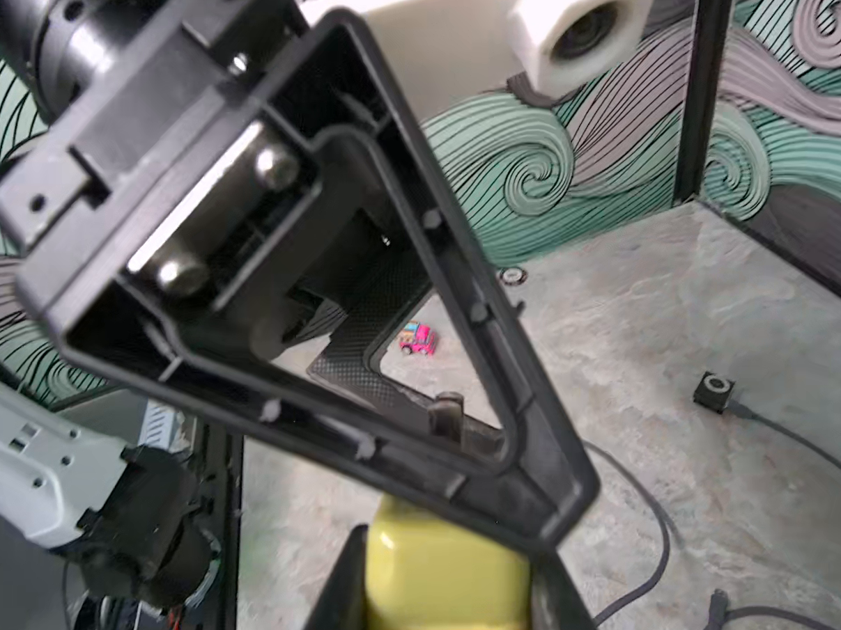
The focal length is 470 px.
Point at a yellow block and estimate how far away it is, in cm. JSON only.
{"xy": [448, 584], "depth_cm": 7.4}
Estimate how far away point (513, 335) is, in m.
0.076
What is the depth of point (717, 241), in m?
0.672
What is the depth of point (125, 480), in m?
0.360
